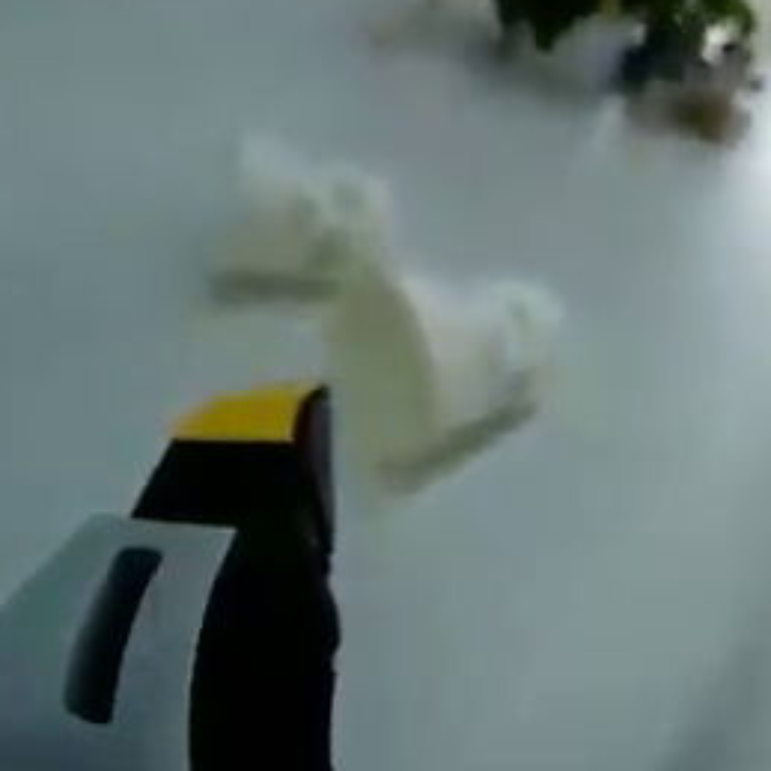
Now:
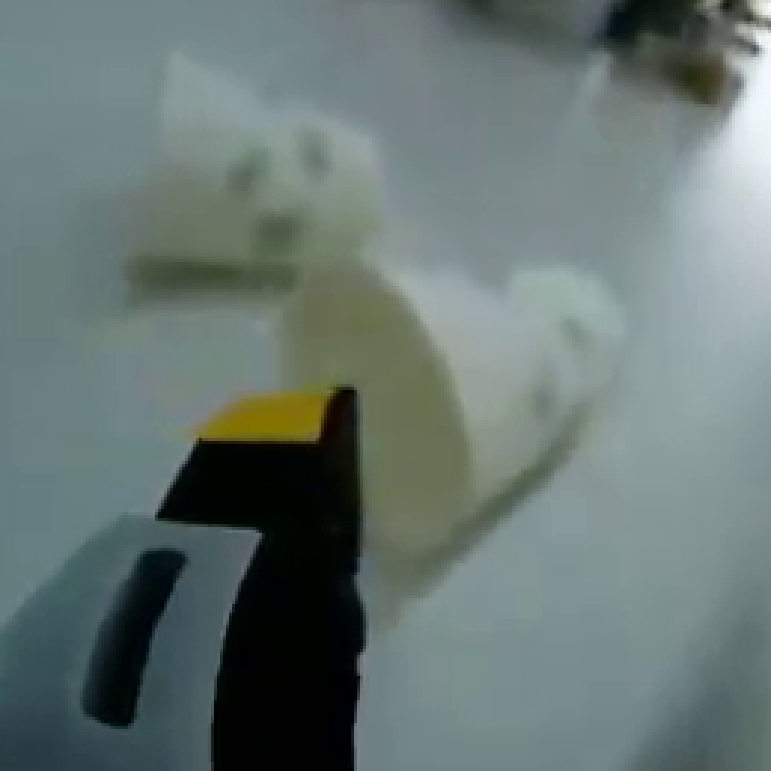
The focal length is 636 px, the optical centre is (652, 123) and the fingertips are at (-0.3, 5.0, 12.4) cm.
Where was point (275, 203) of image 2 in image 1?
[321, 235]
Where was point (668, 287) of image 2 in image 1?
[680, 312]
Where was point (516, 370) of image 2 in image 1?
[481, 369]
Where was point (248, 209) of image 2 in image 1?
[302, 241]
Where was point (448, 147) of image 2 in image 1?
[465, 190]
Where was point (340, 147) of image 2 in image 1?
[371, 194]
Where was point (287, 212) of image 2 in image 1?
[330, 242]
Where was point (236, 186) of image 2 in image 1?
[294, 223]
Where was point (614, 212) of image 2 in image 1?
[627, 245]
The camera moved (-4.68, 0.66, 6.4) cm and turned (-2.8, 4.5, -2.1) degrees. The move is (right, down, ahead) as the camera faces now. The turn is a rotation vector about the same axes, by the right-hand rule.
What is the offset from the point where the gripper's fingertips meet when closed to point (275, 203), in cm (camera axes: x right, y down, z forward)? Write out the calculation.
Match in image 1: (321, 235)
Lens distortion: too large to triangulate
Depth by eye ≈ 16.9 cm
Right of the camera ≈ -11.6 cm
Down from the camera ≈ 2.5 cm
Offset = (right, down, depth) - fingertips = (-11.6, 2.5, 16.9) - (-0.3, 5.0, 12.4) = (-11.3, -2.5, 4.5) cm
Between the fingers? no
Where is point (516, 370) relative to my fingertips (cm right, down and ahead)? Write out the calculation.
Match in image 1: (481, 369)
Lens distortion: too large to triangulate
Depth by eye ≈ 13.1 cm
Right of the camera ≈ -3.0 cm
Down from the camera ≈ 5.5 cm
Offset = (right, down, depth) - fingertips = (-3.0, 5.5, 13.1) - (-0.3, 5.0, 12.4) = (-2.7, 0.5, 0.7) cm
Between the fingers? maybe
